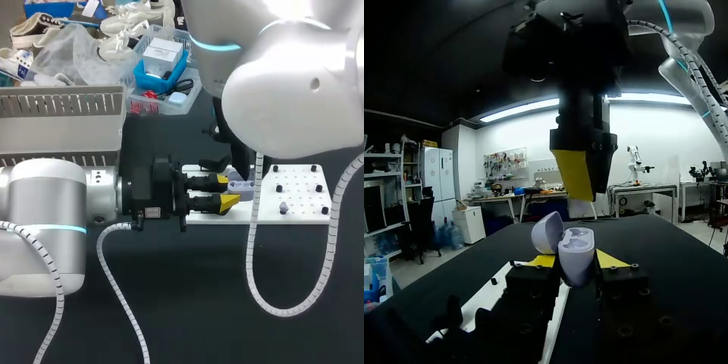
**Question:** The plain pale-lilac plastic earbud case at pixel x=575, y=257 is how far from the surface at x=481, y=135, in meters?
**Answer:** Approximately 4.28 meters.

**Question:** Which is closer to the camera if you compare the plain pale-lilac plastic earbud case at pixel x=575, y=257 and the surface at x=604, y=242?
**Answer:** The plain pale-lilac plastic earbud case at pixel x=575, y=257.

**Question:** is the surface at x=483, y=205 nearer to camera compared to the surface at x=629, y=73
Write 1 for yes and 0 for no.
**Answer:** 0

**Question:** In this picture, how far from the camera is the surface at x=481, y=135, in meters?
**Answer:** Approximately 3.80 meters.

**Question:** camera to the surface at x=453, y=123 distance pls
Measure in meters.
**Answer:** Approximately 3.34 meters.

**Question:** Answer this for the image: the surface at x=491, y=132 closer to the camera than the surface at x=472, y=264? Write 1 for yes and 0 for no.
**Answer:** 0

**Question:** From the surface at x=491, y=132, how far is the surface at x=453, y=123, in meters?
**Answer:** Approximately 1.09 meters.

